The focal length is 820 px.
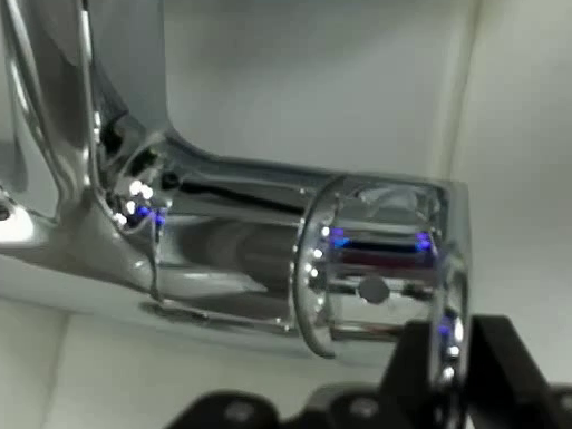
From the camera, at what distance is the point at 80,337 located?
346mm

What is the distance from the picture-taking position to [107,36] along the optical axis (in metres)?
0.209

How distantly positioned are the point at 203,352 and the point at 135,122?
0.377 feet

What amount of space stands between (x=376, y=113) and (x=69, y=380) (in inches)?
6.69

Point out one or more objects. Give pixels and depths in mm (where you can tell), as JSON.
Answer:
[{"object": "slim handle", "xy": [454, 306]}, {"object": "chrome tap", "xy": [233, 241], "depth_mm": 224}]

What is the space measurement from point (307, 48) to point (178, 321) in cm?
12.8

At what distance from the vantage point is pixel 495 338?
153 mm

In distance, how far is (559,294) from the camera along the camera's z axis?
0.857ft

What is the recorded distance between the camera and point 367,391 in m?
0.129

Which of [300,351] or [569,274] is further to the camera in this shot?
[569,274]

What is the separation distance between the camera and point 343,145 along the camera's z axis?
0.300 metres

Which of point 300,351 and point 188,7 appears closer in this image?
point 300,351

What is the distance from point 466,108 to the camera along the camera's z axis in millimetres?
292

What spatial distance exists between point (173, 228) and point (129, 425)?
128 millimetres

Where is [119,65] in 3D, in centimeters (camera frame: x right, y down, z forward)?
(-4.3, -3.9, 21.9)

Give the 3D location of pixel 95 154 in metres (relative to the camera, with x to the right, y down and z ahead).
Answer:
(-0.052, -0.016, 0.227)

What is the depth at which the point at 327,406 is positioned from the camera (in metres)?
0.122

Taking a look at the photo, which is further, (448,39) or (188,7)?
(188,7)
